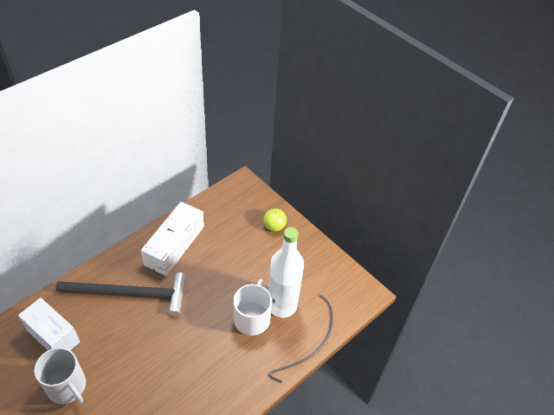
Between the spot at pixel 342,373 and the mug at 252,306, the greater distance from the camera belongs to the spot at pixel 342,373.
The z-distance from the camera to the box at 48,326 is 1.32 m.
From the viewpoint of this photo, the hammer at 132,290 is 1.45 m away.
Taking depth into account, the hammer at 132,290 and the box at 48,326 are 0.21 m apart.
